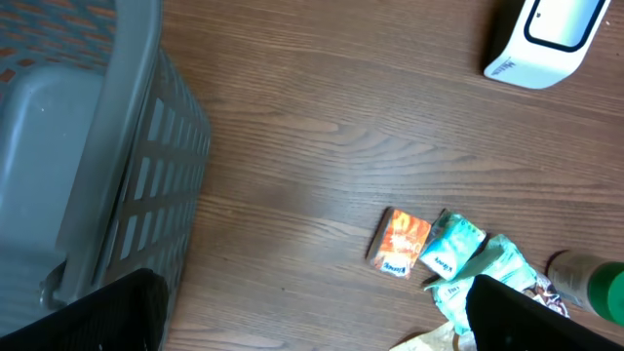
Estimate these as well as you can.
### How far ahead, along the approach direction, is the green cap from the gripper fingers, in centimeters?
17.6

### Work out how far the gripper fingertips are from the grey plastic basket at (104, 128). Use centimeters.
9.4

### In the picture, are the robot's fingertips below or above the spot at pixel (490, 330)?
above

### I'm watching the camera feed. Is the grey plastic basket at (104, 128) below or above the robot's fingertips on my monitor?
above

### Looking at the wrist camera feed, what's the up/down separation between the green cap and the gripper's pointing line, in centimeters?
down by 18.5

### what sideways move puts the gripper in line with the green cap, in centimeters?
right by 31.1

